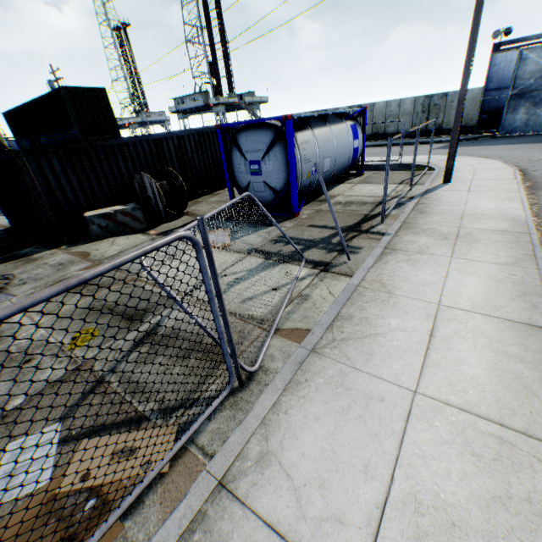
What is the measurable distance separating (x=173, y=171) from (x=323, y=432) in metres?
10.1

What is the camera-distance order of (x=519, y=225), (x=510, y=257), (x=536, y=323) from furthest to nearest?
(x=519, y=225), (x=510, y=257), (x=536, y=323)

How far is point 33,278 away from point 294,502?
827 centimetres

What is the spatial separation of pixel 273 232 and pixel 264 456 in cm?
619

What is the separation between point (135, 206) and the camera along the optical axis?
9.54 metres

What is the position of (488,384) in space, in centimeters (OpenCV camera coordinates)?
(248, 129, 309)

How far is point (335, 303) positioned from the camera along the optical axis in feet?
15.5

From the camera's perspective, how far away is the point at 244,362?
3.43 meters

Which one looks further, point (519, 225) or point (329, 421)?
point (519, 225)

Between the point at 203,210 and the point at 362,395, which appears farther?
the point at 203,210

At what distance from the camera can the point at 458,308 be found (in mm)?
4254

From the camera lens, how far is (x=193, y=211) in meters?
11.3

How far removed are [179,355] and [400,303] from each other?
362 cm

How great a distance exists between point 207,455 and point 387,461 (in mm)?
1749

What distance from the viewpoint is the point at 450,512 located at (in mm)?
2168

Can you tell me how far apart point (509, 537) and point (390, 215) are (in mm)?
7459

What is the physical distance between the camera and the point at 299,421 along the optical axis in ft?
9.72

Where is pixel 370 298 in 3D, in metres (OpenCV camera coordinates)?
(1.74, 0.48, 4.74)

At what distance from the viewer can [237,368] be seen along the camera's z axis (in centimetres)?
326

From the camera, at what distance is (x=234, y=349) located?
3.12 m

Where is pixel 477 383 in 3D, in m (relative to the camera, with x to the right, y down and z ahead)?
(2.37, 1.29, 3.12)

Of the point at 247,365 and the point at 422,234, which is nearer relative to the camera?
the point at 247,365

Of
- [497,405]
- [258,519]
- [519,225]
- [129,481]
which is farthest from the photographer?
[519,225]
